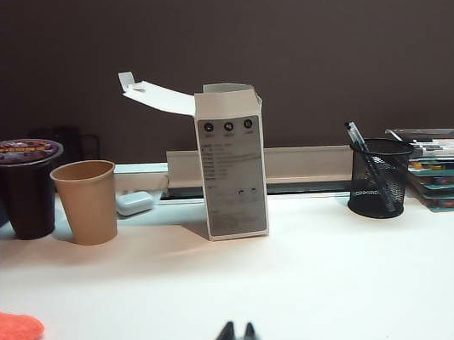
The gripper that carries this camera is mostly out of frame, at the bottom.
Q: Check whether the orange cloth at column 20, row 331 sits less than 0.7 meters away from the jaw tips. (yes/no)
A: yes
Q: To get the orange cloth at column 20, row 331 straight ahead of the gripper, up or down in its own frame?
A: down
